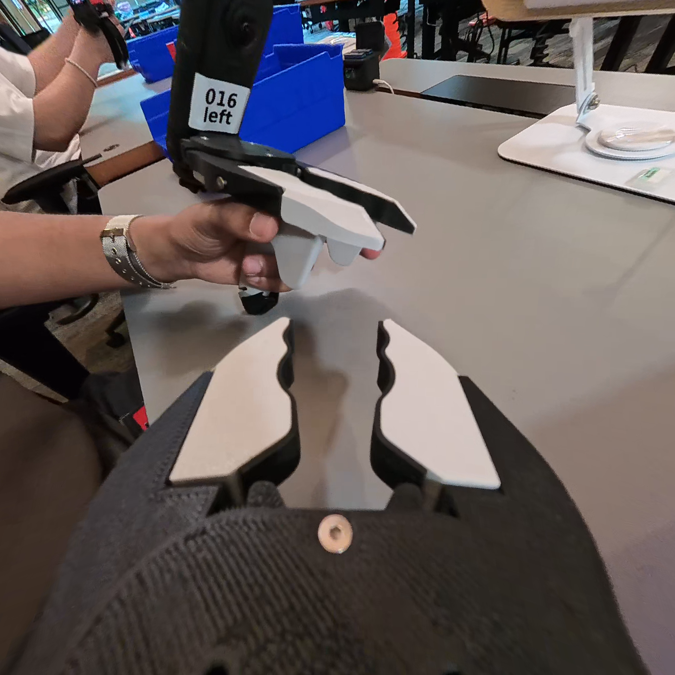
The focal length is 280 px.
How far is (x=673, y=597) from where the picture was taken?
12.1 cm

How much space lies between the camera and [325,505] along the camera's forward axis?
0.550ft

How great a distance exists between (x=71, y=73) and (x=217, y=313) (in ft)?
2.974

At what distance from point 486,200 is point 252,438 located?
345mm

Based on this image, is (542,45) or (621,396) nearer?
(621,396)

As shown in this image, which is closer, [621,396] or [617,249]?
[621,396]

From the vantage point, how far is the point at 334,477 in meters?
0.175

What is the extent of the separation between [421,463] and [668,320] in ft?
0.800

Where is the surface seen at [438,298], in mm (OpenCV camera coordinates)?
(86, -33, 242)

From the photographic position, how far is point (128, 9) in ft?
11.986

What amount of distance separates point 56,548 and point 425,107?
704 mm

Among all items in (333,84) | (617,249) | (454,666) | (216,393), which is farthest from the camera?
(333,84)

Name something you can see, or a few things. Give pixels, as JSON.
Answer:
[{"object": "metal watch band", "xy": [121, 252]}]

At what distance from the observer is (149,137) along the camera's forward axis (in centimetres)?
61.2

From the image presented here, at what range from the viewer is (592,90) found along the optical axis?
0.327 m

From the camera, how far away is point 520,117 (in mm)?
402

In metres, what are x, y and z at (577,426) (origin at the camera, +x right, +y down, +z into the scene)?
(0.141, 0.052, 0.166)

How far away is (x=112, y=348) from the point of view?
52.79 inches
